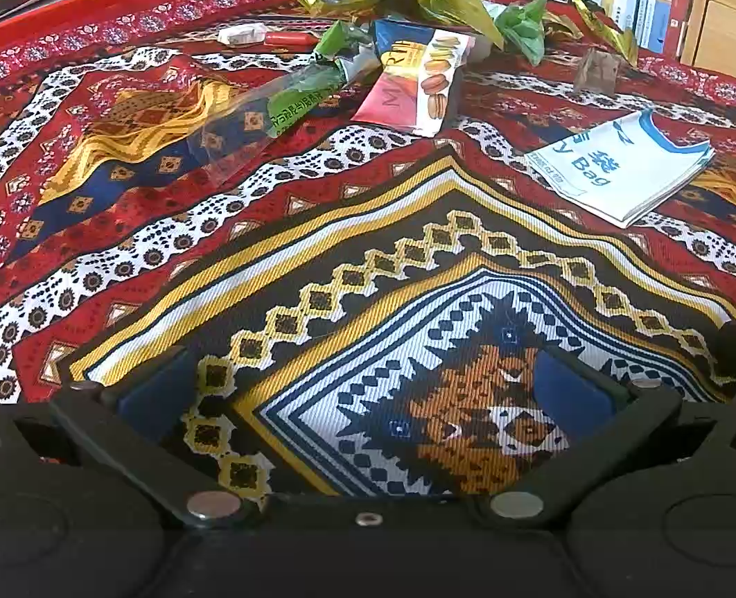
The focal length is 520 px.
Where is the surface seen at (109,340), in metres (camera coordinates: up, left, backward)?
(-0.016, 0.087, -0.160)

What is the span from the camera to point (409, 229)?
202mm

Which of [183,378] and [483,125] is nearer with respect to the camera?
[183,378]

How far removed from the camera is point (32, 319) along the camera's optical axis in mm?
165

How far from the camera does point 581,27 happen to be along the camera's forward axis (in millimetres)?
407

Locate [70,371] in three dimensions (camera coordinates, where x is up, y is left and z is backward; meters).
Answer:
(-0.027, 0.098, -0.151)

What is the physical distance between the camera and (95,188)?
22.1cm

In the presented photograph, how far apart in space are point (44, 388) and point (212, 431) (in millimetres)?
62

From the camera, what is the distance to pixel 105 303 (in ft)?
0.563

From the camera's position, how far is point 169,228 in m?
0.201

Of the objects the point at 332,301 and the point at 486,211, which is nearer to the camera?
the point at 332,301

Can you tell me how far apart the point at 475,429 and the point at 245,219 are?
12.1cm

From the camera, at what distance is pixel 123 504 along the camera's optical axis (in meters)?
0.059

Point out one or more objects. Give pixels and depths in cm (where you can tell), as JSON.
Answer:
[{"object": "green plastic bag", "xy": [524, 25], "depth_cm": 33.0}, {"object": "pink snack box", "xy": [417, 88], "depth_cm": 24.2}, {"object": "clear green-printed wrapper", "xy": [275, 112]}, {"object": "folded white-and-blue bag pack", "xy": [621, 164], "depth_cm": 24.3}]

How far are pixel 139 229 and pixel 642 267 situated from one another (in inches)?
8.08

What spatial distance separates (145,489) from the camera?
65 mm

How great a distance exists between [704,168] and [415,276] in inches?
7.65

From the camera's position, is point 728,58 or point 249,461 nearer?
point 249,461
